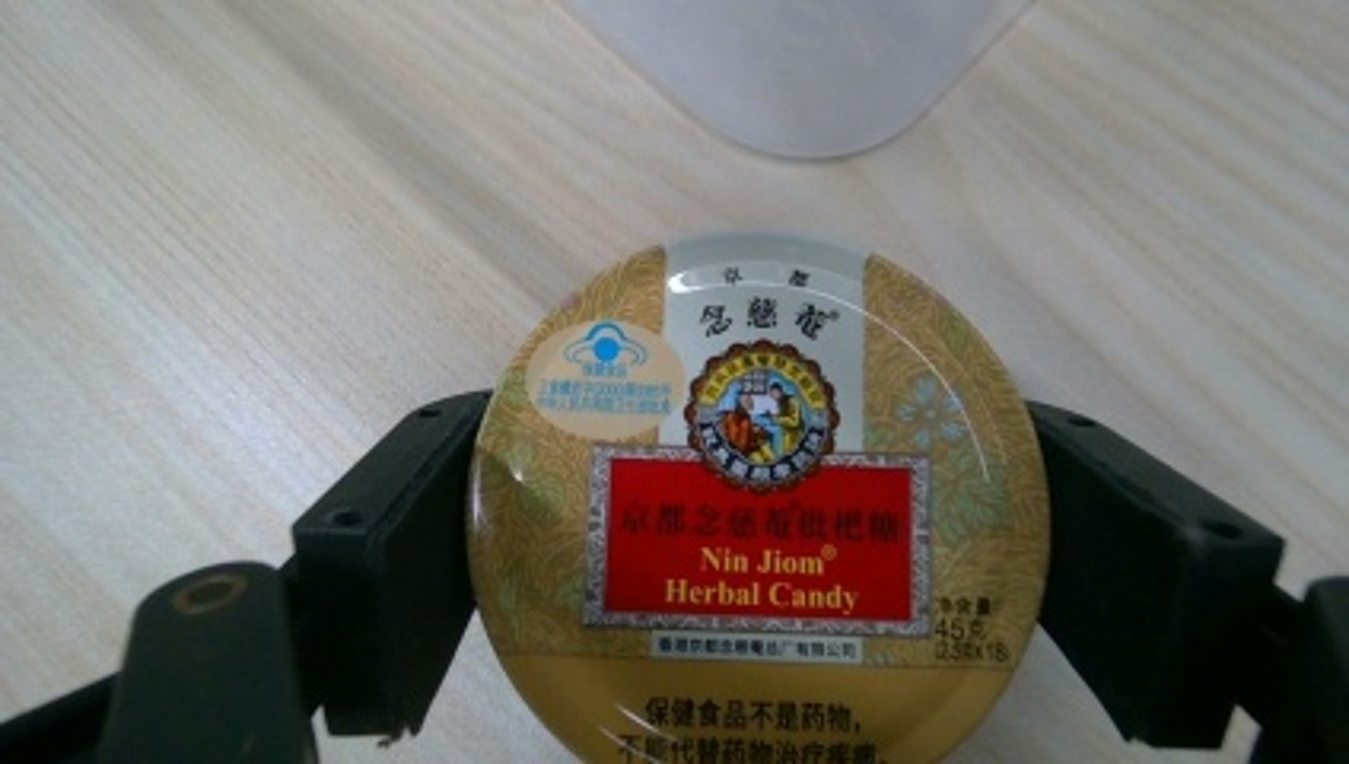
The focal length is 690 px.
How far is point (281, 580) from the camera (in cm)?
6.2
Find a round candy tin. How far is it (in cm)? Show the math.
Location: (761, 520)
Opposite edges: (475, 494), (1044, 500)
Apparent size = √((1044 − 475)² + (500 − 494)²) = 569 px
Real size ≈ 5.9 cm
Distance from the camera = focal length × real size ÷ apparent size = 690 × 5.9 ÷ 569 = 7.2 cm
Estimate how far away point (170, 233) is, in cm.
12.5
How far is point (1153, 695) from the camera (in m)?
0.06
